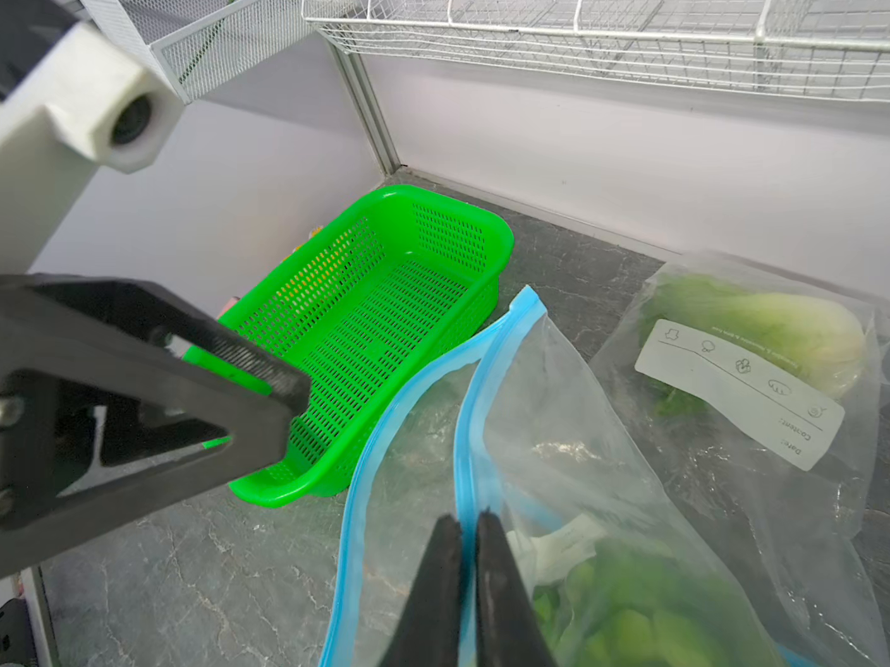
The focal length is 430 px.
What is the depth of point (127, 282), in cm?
14.1
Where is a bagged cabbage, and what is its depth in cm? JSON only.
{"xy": [748, 367], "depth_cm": 32.0}
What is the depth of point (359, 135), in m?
0.80
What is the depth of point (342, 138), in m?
0.78
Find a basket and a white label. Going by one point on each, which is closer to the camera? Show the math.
Basket: at (381, 294), depth: about 61.8 cm
White label: at (777, 410), depth: about 30.3 cm
Comparison: 30.3 < 61.8
Closer to the camera: white label
